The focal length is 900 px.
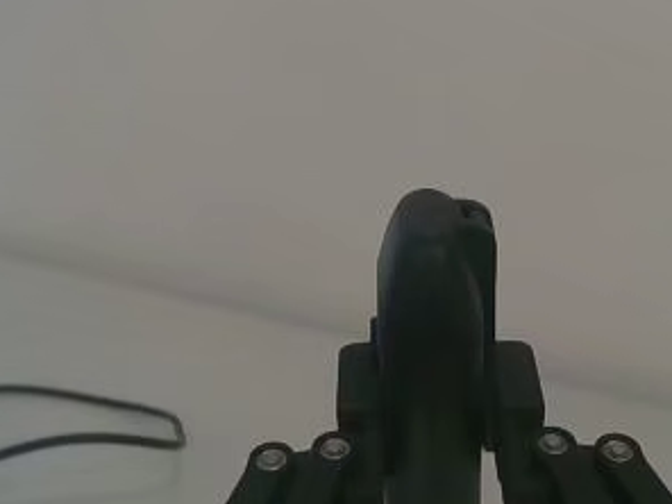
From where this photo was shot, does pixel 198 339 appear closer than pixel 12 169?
Yes

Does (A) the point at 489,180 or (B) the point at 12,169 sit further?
(B) the point at 12,169

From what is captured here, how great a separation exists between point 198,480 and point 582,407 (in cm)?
23.4

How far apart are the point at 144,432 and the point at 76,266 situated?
9.69 inches

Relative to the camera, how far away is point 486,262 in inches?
6.27

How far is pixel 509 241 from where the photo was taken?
592 millimetres

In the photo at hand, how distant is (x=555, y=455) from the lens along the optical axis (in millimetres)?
149

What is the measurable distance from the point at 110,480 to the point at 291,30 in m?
0.303

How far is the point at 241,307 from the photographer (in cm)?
68.0

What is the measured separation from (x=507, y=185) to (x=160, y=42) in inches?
10.59

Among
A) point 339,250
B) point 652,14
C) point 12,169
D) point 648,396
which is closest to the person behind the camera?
point 652,14

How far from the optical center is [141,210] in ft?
2.305

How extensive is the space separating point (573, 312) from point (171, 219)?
309 millimetres

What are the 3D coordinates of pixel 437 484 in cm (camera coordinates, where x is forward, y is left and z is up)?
(16.2, -1.8, -4.1)

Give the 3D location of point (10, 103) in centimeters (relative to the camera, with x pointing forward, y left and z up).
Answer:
(71.7, 25.7, 11.9)

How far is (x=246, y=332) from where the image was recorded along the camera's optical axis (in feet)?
2.067

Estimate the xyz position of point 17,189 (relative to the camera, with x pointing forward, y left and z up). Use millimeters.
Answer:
(746, 259, 52)

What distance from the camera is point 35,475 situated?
0.493 m

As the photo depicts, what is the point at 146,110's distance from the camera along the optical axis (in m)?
0.668

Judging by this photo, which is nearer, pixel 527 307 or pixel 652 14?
pixel 652 14

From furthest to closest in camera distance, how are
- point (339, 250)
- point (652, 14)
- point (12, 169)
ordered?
point (12, 169), point (339, 250), point (652, 14)

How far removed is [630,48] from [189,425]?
1.119 ft

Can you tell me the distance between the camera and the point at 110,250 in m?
0.725
